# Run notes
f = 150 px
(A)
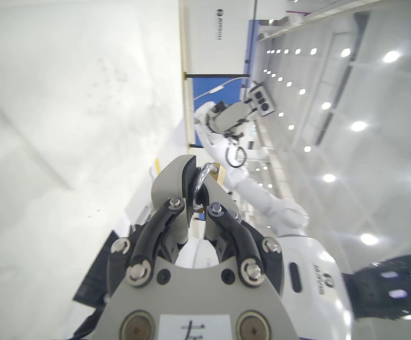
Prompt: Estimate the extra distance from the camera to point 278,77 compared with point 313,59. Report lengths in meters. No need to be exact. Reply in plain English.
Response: Approximately 2.8 m.

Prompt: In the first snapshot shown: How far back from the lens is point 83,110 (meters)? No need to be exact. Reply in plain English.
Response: Roughly 0.2 m from the viewpoint.

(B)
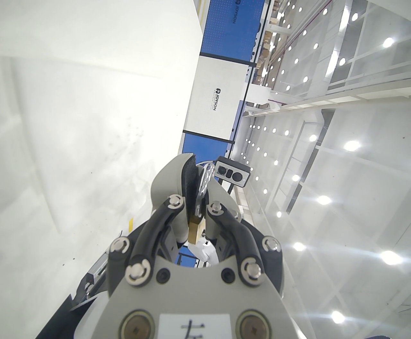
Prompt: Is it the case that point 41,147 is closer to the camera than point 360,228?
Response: yes

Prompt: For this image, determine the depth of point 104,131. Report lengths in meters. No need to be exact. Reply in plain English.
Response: The depth is 0.2 m.

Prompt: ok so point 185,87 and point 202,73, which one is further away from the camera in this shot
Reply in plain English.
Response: That's point 202,73.

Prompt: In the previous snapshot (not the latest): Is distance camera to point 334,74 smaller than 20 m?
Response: yes

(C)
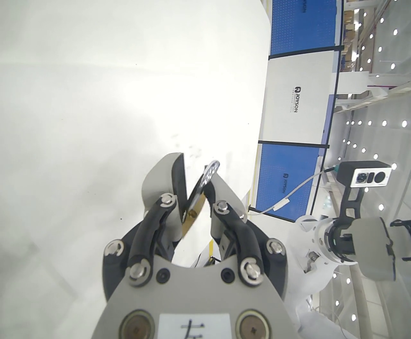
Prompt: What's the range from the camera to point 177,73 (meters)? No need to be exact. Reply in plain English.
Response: Point 177,73 sits about 0.2 m away.

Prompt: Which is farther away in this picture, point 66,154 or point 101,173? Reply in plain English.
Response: I think point 101,173.

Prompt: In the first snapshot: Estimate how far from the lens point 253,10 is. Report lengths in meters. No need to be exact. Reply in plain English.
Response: That's 2.0 m.

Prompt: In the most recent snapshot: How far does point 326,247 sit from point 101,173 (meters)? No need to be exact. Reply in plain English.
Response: Close to 0.3 m.

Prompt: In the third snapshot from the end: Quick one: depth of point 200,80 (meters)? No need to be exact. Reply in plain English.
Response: I'd estimate 2.7 m.

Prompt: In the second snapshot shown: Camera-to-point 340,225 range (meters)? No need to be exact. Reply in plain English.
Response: 5.7 m, roughly.

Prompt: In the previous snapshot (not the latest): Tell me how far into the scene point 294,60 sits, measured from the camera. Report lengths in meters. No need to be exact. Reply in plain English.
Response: It's about 9.8 m away.

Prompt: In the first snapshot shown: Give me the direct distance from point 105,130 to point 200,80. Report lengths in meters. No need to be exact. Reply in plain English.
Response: Close to 2.9 m.

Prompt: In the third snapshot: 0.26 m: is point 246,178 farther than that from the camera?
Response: yes

